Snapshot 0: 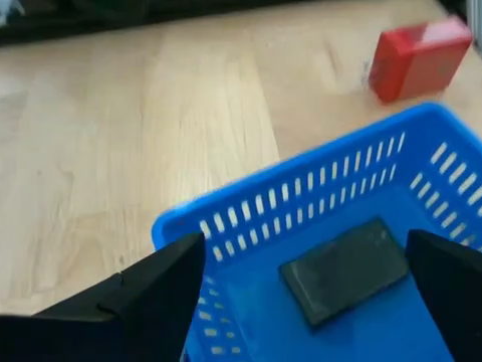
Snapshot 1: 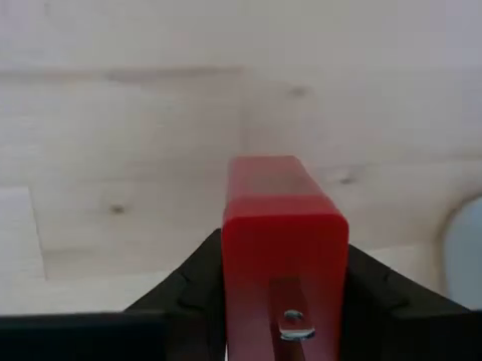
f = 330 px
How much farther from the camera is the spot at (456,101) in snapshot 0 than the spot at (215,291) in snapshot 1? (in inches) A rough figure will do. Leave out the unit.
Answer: 6
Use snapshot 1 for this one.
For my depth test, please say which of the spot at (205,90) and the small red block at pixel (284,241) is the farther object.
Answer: spot at (205,90)
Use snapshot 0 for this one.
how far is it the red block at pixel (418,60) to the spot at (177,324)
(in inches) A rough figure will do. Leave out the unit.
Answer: 9
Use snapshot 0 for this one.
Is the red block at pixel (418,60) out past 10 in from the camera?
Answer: No
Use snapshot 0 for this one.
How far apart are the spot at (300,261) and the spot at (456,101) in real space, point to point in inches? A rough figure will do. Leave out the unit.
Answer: 7
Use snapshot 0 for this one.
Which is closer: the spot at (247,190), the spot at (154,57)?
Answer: spot at (247,190)
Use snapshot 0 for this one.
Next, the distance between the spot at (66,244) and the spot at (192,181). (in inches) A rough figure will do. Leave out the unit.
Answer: 3
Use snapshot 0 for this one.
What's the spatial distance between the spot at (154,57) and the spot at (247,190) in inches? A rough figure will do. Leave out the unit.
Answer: 8
